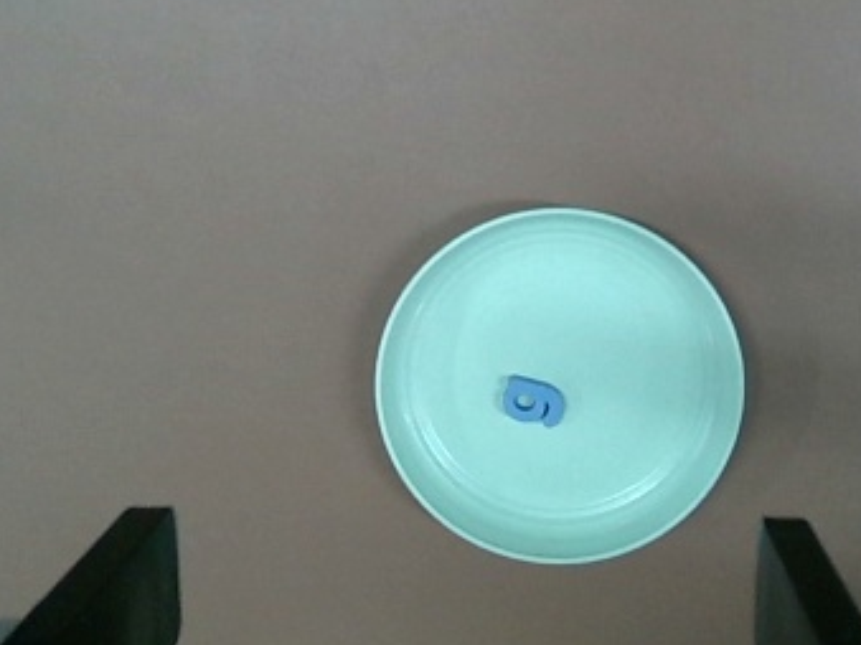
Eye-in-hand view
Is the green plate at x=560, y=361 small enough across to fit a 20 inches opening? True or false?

True.

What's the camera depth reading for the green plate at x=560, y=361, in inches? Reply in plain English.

The green plate at x=560, y=361 is at a depth of 21.7 inches.

